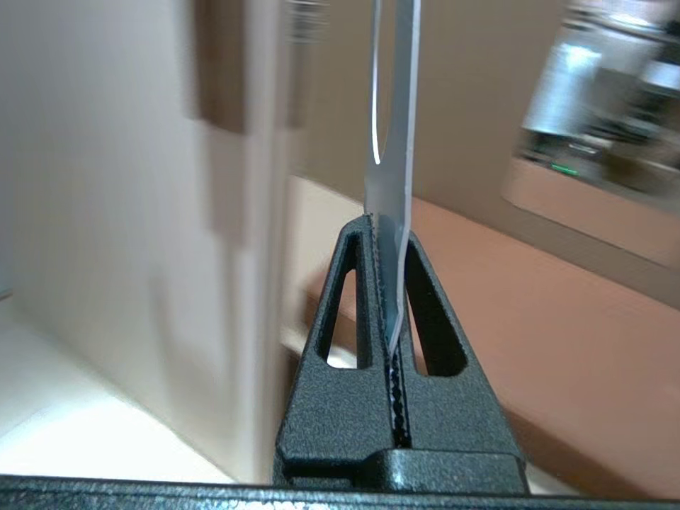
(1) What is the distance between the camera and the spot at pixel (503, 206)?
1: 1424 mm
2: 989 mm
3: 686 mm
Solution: 2
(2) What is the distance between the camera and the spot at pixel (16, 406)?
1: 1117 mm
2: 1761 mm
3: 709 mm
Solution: 1
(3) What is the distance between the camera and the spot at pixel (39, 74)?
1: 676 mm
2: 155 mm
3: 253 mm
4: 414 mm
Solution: 1
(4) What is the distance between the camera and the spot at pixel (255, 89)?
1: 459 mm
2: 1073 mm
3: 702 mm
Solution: 1
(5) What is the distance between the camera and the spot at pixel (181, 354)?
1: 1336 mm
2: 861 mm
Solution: 2
